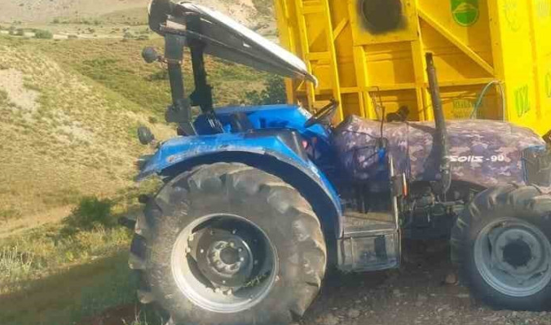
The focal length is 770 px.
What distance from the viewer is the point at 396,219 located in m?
5.02

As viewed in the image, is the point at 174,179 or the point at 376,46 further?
the point at 376,46

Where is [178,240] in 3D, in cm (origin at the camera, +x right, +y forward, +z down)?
(-60, 486, 49)

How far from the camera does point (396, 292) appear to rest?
5442 mm

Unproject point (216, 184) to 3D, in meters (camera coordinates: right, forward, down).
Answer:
(-0.36, 4.71, 0.13)

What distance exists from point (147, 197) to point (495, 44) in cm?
295

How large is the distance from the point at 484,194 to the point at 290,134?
1313mm

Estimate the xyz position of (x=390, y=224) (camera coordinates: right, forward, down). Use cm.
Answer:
(76, 502, 41)

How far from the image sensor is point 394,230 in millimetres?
4971

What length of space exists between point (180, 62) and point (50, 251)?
1167cm

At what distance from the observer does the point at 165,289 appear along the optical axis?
192 inches

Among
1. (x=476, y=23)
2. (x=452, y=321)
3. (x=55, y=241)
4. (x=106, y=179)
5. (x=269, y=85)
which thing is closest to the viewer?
(x=452, y=321)

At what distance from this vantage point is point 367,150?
5244mm

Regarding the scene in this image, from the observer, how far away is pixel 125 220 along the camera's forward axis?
17.2 feet

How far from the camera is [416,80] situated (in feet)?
20.8

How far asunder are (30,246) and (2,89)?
67.8 feet

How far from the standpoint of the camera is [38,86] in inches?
1457

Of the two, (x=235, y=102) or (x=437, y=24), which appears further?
(x=235, y=102)

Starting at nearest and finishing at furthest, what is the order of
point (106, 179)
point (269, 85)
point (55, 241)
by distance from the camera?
1. point (55, 241)
2. point (269, 85)
3. point (106, 179)

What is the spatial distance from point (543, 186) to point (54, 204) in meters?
23.0

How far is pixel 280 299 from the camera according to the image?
477cm

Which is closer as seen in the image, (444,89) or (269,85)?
(444,89)

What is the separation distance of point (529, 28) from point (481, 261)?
278cm
